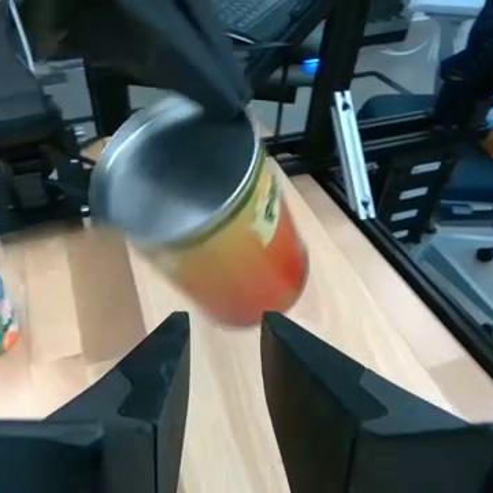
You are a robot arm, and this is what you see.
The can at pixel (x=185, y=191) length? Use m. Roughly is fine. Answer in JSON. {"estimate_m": 0.10}
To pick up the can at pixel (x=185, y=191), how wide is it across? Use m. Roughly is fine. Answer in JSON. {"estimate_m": 0.06}
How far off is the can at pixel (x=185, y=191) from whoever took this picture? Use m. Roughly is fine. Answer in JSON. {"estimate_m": 0.16}
